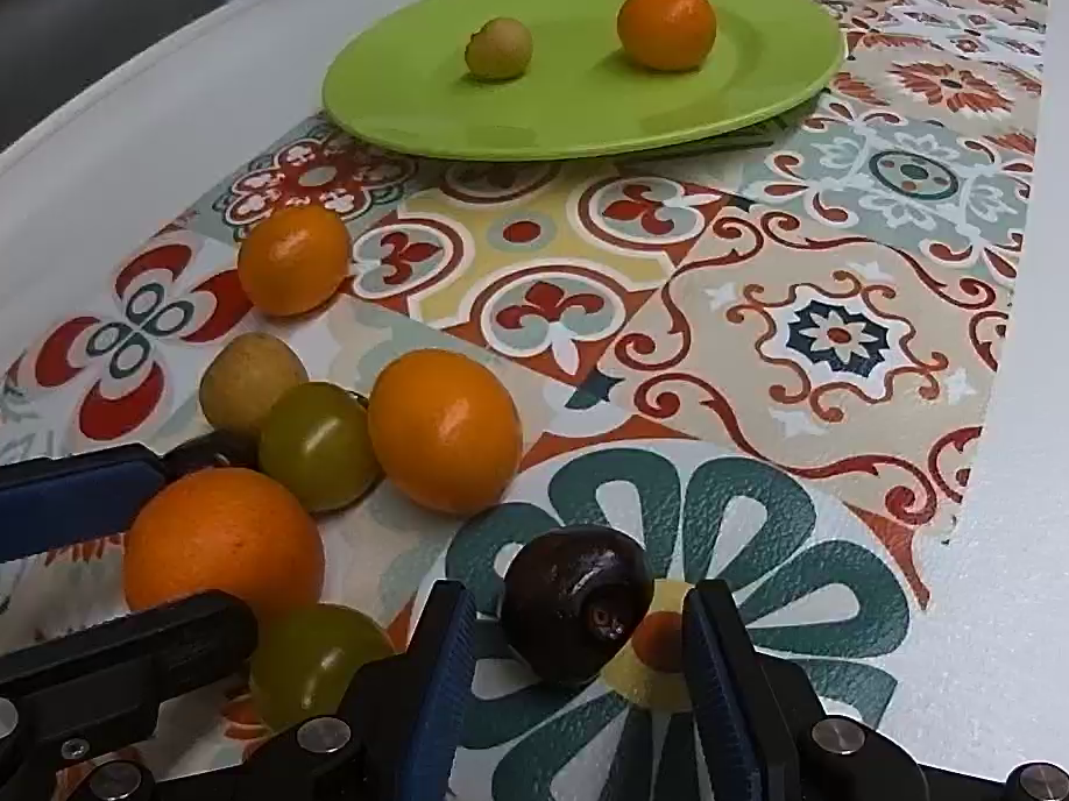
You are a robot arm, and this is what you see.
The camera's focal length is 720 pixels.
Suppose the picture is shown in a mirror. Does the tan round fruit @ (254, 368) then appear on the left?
No.
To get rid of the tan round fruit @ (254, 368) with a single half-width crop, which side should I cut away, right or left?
Left.
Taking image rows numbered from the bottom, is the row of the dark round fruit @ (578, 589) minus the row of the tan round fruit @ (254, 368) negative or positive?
Negative.
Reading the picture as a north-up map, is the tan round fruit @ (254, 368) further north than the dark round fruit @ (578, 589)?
Yes.
